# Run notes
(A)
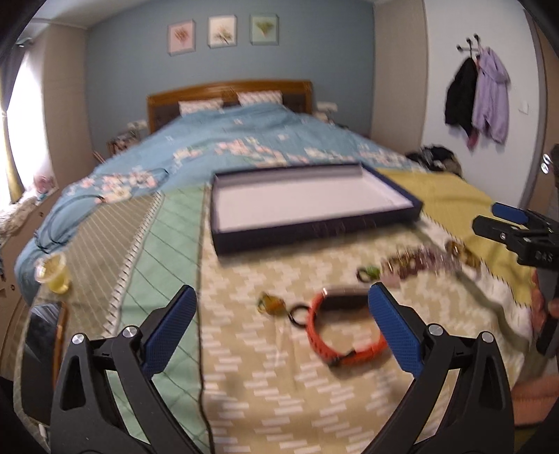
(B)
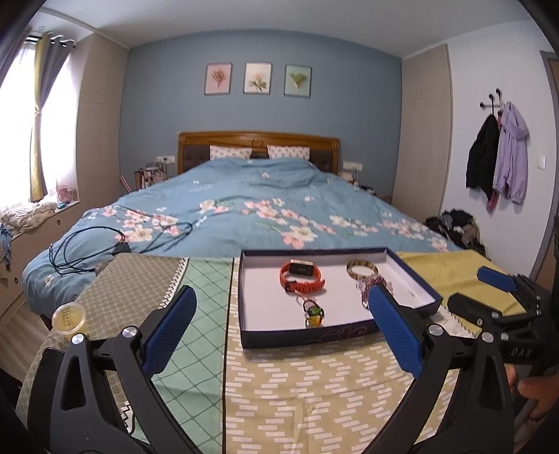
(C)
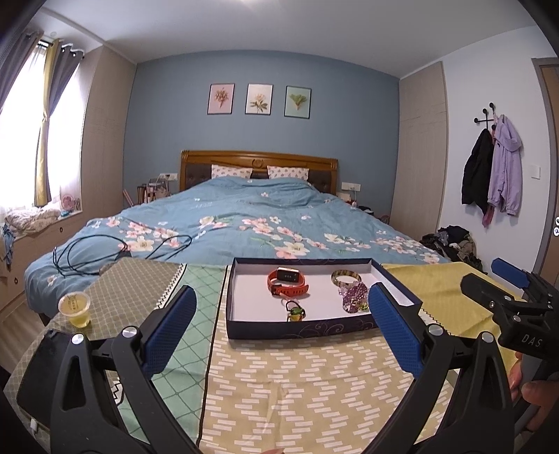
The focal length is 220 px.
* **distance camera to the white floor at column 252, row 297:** 333 mm
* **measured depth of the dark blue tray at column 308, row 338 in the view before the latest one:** 216 mm
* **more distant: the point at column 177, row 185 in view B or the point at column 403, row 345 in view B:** the point at column 177, row 185 in view B
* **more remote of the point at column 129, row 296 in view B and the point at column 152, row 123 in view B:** the point at column 152, row 123 in view B
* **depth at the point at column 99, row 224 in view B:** 646 mm
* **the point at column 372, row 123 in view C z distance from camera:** 2335 mm
